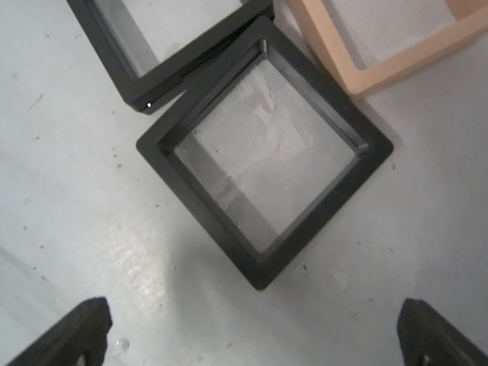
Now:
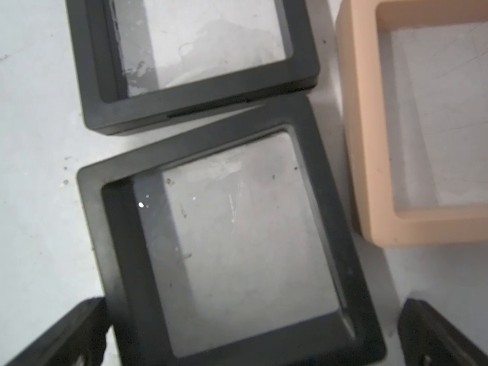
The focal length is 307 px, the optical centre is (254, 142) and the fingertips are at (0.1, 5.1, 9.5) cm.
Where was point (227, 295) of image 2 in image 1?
[273, 191]
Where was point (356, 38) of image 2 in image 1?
out of view
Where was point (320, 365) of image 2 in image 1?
[348, 183]
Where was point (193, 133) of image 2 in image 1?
[199, 81]
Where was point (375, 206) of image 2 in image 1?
[343, 70]
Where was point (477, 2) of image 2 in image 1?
out of view
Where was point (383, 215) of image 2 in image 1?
[351, 73]
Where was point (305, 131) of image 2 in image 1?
[277, 39]
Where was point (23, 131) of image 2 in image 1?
[73, 143]
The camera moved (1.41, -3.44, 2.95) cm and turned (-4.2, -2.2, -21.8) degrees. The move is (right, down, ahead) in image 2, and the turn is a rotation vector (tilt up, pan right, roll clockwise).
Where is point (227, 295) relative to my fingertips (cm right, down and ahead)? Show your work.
Same point in image 1: (273, 191)
Lens distortion: small
Without the rotation = (273, 191) rotated by (4.2, 2.2, 21.8) degrees = (269, 174)
Parallax in y = 174 − 295 = -121 px
Pixels from centre = 174 − 142 = 32 px
Depth = (focal length × move down − pixels from centre × move ahead) ÷ parallax = (307 × (-3.44) − 32 × 2.95) ÷ (-121) = (-1056.08 − 94.4) ÷ (-121) = -1150.48 ÷ (-121) = 9.5 cm
Right of the camera ≈ -0.8 cm
Down from the camera ≈ 4.4 cm
Offset = (right, down, depth) − fingertips = (-0.8, 4.4, 9.5) − (0.1, 5.1, 9.5) = (-0.9, -0.7, 0.0) cm
Would the fingertips close on that exact spot? yes
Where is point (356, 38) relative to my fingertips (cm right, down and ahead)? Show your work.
Same point in image 1: out of view, so can't triangulate
Estimated depth ≈ 8.6 cm
Right of the camera ≈ 2.9 cm
Down from the camera ≈ -2.7 cm
Offset = (right, down, depth) − fingertips = (2.9, -2.7, 8.6) − (0.1, 5.1, 9.5) = (2.8, -7.8, -0.9) cm
Would the fingertips close on that exact spot? no
